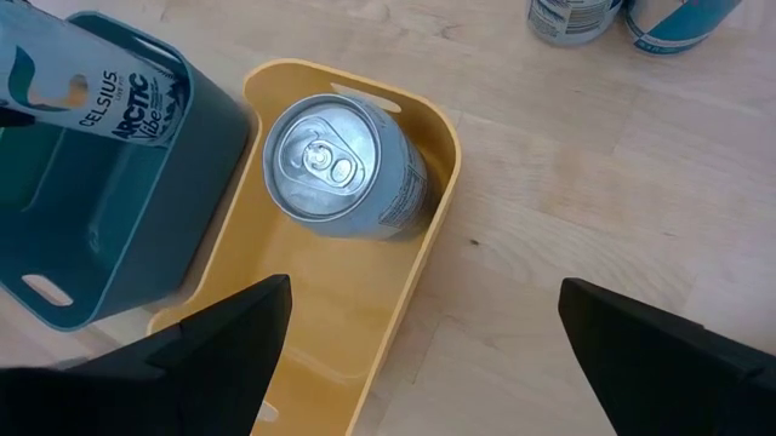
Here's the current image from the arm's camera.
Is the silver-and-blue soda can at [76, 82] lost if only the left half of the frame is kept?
No
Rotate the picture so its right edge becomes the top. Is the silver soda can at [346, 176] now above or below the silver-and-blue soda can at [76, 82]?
Above
